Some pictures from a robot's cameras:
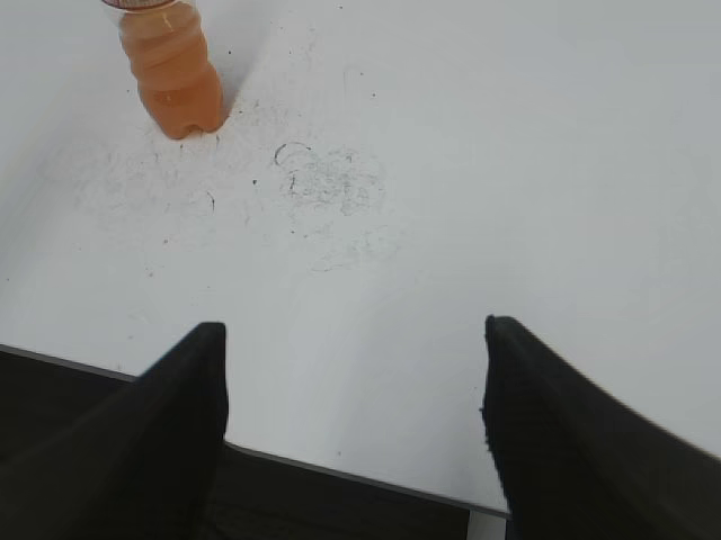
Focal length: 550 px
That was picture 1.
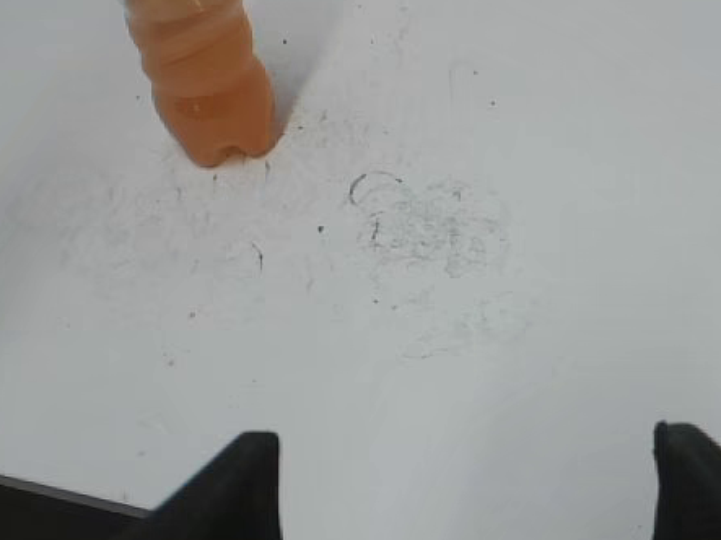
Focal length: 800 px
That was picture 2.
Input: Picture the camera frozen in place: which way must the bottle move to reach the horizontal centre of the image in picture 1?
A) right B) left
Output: A
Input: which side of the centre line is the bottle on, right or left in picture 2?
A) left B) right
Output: A
